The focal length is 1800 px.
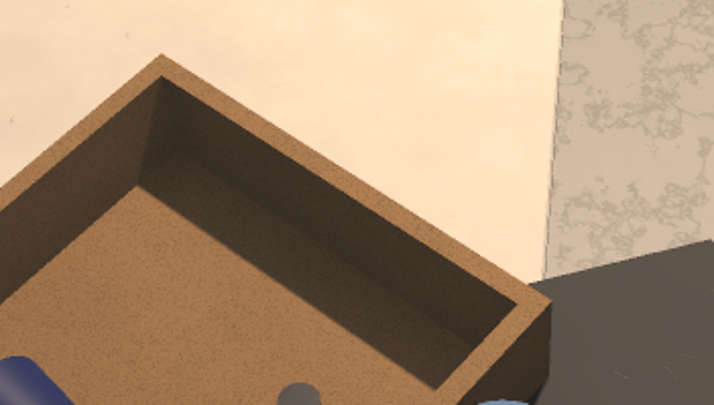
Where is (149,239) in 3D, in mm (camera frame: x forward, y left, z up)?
(1113, 129, -23)

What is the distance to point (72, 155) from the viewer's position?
1.069 meters

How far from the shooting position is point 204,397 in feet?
3.411

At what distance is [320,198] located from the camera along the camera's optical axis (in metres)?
1.061

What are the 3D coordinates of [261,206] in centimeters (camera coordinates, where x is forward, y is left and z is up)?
(112.3, 6.0, -0.3)

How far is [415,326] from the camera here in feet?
3.482

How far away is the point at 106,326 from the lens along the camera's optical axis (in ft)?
3.525

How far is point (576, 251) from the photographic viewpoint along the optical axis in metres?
1.973

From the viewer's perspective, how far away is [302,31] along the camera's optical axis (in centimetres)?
121.9

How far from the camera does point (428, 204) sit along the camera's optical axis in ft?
3.677

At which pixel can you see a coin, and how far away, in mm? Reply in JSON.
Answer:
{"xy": [300, 401], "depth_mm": 1032}
